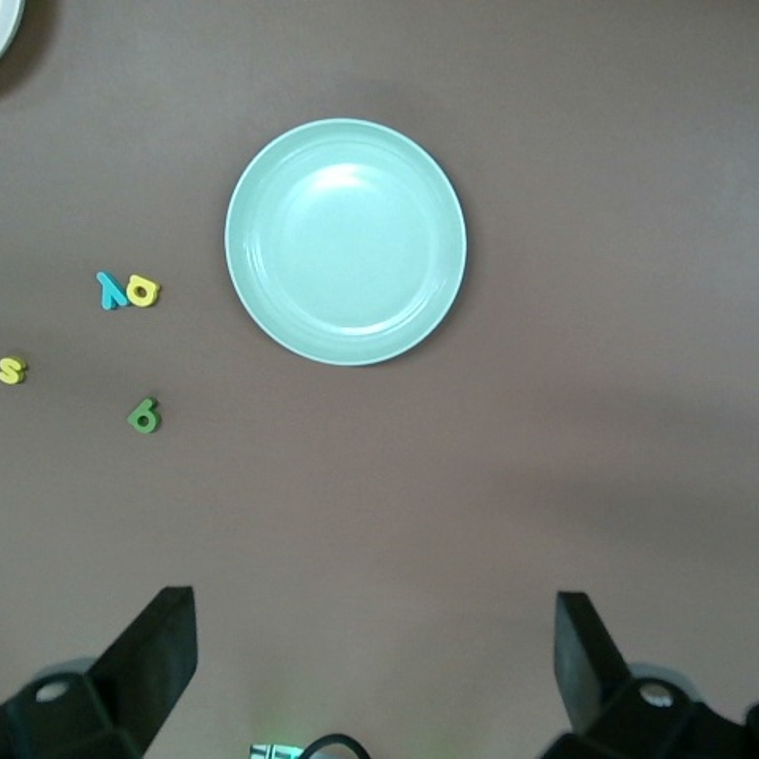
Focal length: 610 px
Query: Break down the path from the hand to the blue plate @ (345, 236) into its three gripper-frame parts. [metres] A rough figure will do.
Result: Left by 0.05 m, up by 0.14 m, forward by 0.37 m
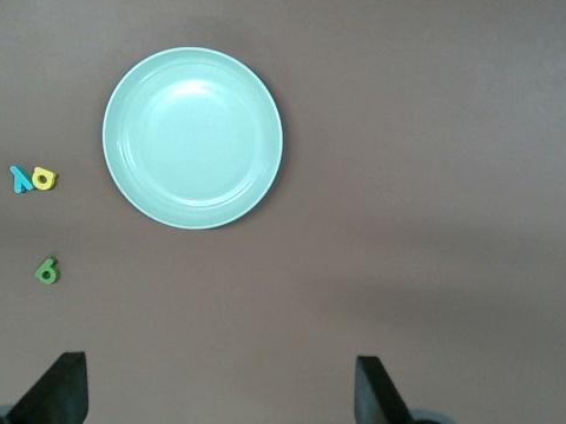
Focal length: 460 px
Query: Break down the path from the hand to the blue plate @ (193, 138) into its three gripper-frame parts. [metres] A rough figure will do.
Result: Left by 0.06 m, up by 0.09 m, forward by 0.37 m
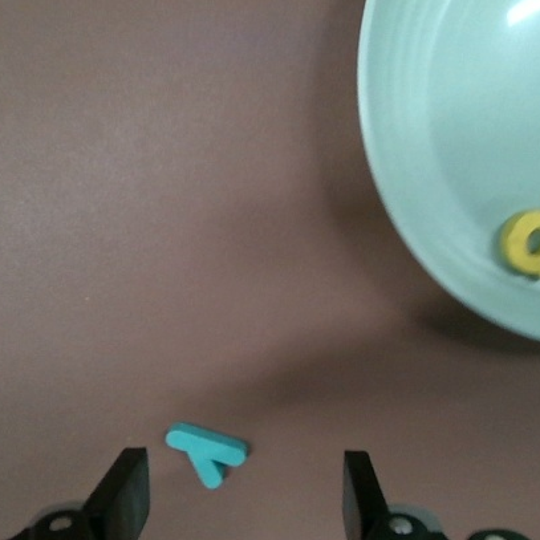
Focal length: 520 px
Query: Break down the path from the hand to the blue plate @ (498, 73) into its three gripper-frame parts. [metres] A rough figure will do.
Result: Right by 0.09 m, up by 0.14 m, forward by 0.04 m
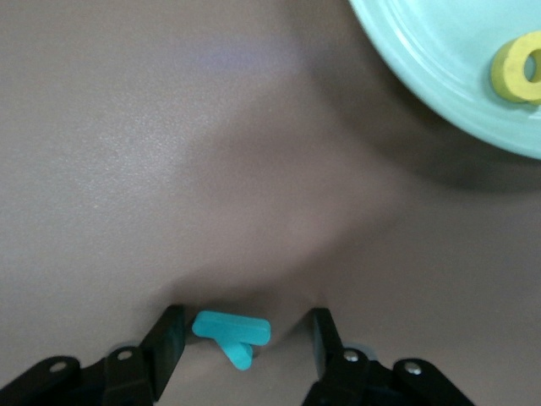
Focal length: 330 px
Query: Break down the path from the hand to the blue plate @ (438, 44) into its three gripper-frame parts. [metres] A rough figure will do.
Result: Right by 0.07 m, up by 0.12 m, back by 0.03 m
